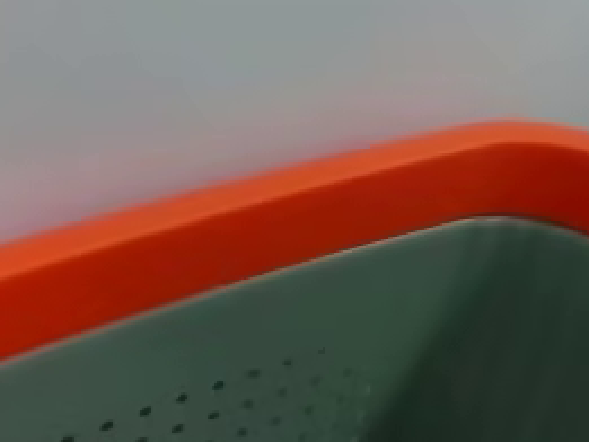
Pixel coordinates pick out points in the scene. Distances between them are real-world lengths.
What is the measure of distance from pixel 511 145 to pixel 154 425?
11.0 centimetres

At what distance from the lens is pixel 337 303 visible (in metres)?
0.337

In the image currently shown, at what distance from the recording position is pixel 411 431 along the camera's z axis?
1.274 feet

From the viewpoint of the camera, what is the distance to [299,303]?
0.327 meters

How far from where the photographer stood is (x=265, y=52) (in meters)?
0.297

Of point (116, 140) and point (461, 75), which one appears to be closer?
point (116, 140)

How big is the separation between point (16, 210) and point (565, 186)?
13.9 cm

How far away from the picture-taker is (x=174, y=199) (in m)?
0.297

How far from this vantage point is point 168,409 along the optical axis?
1.049ft

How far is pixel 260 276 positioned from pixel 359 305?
0.130ft

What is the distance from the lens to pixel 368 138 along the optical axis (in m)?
0.334

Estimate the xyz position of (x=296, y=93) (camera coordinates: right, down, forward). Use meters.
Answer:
(0.001, -0.028, 0.310)

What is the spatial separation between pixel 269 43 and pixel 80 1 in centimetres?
5.0

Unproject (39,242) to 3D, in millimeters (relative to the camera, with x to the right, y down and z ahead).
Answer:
(-51, 4, 277)

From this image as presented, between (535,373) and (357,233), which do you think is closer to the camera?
(357,233)

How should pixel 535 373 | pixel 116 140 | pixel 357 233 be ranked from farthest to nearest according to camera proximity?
pixel 535 373, pixel 357 233, pixel 116 140

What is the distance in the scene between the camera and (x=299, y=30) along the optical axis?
0.983 feet

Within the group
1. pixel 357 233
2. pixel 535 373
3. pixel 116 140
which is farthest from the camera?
pixel 535 373

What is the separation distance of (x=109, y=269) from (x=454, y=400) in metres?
0.136

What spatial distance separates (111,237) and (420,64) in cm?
9.4

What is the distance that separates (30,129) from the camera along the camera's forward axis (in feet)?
0.883

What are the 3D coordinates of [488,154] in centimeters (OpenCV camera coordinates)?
(4.7, -1.6, 33.6)
